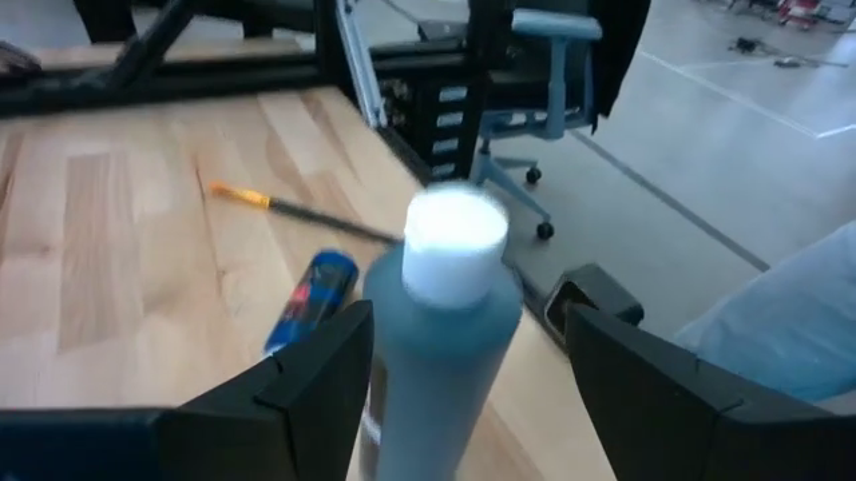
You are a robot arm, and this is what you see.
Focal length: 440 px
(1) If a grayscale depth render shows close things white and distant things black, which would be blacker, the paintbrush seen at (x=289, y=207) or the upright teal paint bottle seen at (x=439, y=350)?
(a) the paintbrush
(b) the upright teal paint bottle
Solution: a
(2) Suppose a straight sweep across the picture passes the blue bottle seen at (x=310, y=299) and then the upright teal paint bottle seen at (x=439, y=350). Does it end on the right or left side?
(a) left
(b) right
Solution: b
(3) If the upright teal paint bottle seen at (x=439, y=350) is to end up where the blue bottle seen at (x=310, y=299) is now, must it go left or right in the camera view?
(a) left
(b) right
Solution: a
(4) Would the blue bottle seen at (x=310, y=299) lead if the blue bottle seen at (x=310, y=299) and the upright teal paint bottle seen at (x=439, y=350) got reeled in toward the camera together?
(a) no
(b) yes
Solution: a
